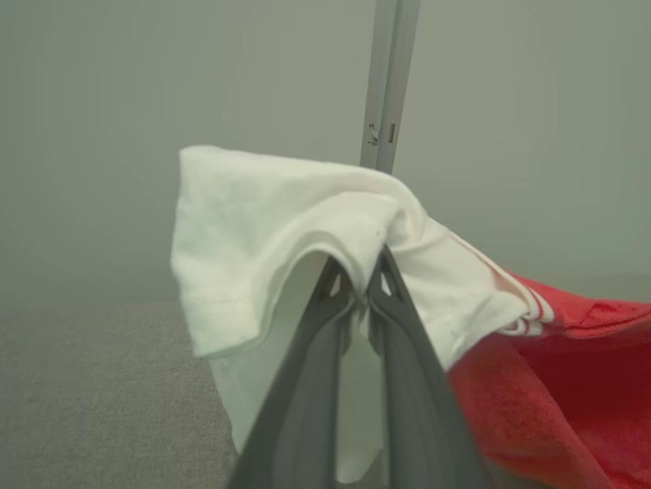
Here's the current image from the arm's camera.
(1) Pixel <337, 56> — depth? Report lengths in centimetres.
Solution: 52.4
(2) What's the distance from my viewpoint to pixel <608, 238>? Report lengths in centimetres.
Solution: 82.6
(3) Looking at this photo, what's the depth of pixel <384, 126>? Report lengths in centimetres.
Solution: 60.5
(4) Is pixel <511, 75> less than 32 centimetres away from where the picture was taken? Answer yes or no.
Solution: No.
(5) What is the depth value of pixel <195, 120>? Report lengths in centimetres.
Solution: 54.6
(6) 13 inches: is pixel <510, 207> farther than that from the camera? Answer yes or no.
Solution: Yes.
